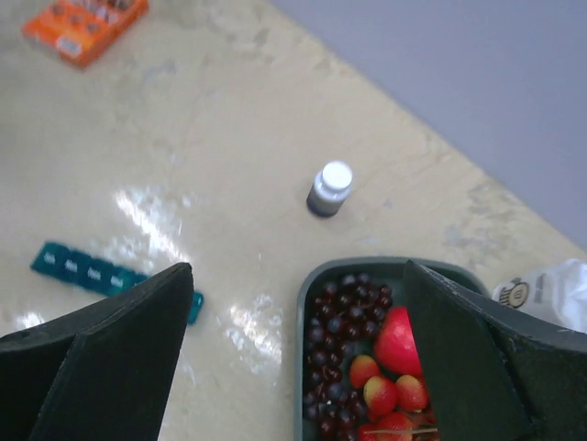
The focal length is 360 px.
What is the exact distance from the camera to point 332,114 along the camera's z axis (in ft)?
1.979

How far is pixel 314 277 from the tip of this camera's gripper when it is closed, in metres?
0.280

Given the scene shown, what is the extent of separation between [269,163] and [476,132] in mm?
338

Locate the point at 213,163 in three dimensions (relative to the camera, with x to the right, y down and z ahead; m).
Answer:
(-0.129, -0.092, 0.530)

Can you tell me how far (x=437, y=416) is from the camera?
0.368 feet

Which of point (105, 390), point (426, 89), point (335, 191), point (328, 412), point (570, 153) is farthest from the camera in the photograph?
point (426, 89)

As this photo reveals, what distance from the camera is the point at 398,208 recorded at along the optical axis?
0.557 meters

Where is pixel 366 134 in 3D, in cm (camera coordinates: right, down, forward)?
(10.9, -15.2, 60.0)

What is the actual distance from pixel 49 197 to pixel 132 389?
47.8 centimetres

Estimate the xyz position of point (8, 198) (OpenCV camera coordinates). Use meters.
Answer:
(-0.377, -0.035, 0.460)

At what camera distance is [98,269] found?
424 mm

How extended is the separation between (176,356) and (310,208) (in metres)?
0.400

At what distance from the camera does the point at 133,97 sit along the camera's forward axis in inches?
21.58

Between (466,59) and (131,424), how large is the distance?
583mm

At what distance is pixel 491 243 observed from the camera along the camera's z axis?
56.3 cm

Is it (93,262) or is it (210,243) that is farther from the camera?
(210,243)

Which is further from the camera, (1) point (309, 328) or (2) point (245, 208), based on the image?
(2) point (245, 208)

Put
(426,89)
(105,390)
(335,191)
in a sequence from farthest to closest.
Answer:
(426,89) > (335,191) > (105,390)

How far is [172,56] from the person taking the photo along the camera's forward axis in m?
0.591

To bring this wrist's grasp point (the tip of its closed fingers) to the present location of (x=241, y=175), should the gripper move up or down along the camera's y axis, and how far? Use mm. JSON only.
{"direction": "up", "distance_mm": 91}

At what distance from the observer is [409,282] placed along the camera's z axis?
14.0cm

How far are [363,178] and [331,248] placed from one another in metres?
0.131

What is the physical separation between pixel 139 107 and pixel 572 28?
0.574m

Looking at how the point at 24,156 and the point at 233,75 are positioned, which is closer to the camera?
the point at 24,156

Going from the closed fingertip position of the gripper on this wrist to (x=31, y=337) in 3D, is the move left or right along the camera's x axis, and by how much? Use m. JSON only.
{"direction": "left", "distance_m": 0.053}

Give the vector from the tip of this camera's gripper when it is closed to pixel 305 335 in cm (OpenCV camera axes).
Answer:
(0.7, 10.9, 27.0)

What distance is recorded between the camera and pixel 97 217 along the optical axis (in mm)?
471
